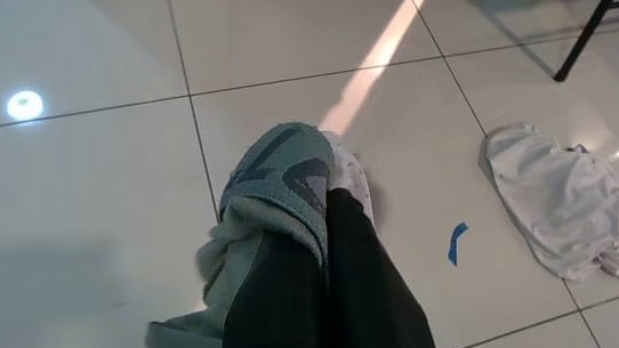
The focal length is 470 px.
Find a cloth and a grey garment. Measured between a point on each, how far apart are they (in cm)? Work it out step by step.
Cloth: pixel (565, 199), depth ≈ 86.8 cm
Grey garment: pixel (273, 193), depth ≈ 8.1 cm
Gap in the image plane ≈ 53.5 cm
Depth gap = 86.8 - 8.1 = 78.7 cm
Total distance = sqrt(gap in the image plane^2 + depth gap^2) = sqrt(53.5^2 + 78.7^2) = 95.2 cm
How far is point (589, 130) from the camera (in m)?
1.007
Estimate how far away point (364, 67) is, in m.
0.984
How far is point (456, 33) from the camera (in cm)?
106.7
